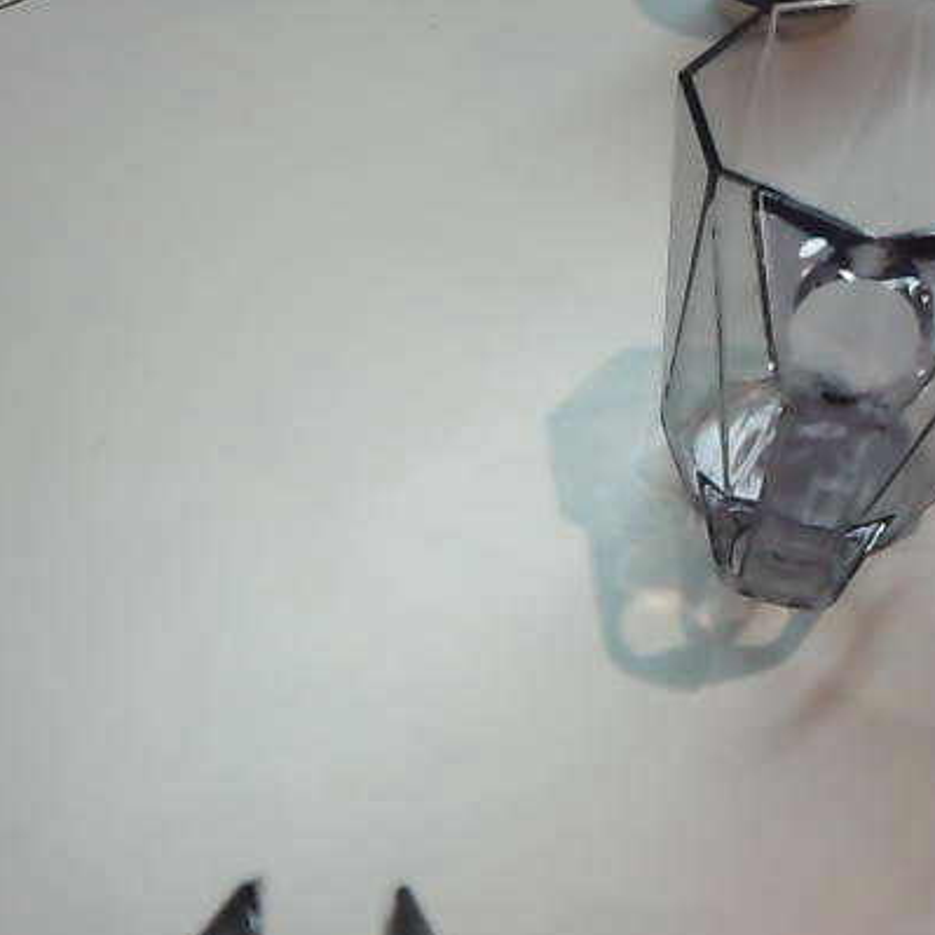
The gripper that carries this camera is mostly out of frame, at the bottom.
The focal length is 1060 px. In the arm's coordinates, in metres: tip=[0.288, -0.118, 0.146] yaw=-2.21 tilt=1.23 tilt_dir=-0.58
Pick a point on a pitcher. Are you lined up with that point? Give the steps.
Pitcher: pixel (875, 291)
Going straight down, the gripper lands: below the image
Offset right in the image: about 0.078 m
Offset up in the image: about 0.106 m
Image right, in the arm's axes = (cos(yaw), sin(yaw)) = (cos(-2.21), sin(-2.21)) = (-0.597, -0.803)
Image up, in the arm's axes = (-sin(yaw), cos(yaw)) = (0.803, -0.597)
Move = offset right * image right + offset up * image up = 0.078 * (-0.597, -0.803) + 0.106 * (0.803, -0.597) = (0.039, -0.126) m
Target = tip + move = (0.288, -0.118) + (0.039, -0.126) = (0.327, -0.244) m
Distance to move = sqrt(0.039^2 + (-0.126)^2) = 0.132 m
Lined up (within 0.02 m)? 0.132 >= 0.02, so no
